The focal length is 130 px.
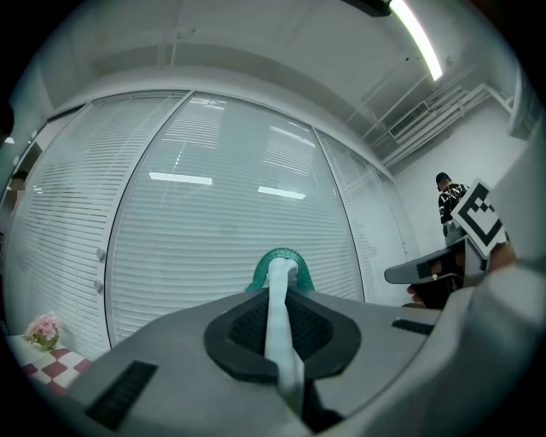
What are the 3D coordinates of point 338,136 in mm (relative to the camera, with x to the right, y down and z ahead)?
(751, -990, 1262)

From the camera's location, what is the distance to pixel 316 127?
1.084 metres

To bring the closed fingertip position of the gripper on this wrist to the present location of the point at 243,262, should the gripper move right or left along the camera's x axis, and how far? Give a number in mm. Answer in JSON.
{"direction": "left", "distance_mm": 111}

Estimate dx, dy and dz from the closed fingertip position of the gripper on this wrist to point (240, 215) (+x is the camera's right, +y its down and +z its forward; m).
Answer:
(-0.136, -0.072, 0.364)

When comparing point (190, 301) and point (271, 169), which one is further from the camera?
point (271, 169)

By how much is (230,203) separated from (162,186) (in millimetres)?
273

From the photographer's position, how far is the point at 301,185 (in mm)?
667

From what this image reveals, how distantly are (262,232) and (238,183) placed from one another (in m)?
0.228

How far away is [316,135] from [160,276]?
1371 millimetres

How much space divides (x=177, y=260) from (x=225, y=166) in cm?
41.5

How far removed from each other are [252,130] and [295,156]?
31.6 cm

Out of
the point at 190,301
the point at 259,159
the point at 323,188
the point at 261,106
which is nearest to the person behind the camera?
the point at 190,301

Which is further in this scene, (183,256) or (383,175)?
(383,175)

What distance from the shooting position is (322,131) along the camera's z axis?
43.24 inches

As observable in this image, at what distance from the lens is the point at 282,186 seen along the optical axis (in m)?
0.612

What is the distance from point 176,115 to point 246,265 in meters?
0.893

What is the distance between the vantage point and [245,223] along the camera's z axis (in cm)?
47.1

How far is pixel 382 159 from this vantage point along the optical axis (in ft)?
7.024

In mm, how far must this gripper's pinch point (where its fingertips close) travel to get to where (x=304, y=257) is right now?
437

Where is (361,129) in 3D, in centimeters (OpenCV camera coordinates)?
(161.2, -168.9, 181.9)

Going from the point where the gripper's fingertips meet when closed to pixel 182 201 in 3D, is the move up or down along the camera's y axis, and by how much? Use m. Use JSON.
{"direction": "up", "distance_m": 0.119}

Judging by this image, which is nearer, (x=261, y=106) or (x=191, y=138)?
(x=191, y=138)

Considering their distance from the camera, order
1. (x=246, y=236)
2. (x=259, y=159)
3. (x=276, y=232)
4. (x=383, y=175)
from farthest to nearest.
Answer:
(x=383, y=175) > (x=259, y=159) > (x=276, y=232) > (x=246, y=236)

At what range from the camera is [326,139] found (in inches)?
42.35

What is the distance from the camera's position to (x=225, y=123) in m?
0.628

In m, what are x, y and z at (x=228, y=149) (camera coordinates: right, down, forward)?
(-0.223, -0.344, 0.562)

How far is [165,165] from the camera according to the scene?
411 millimetres
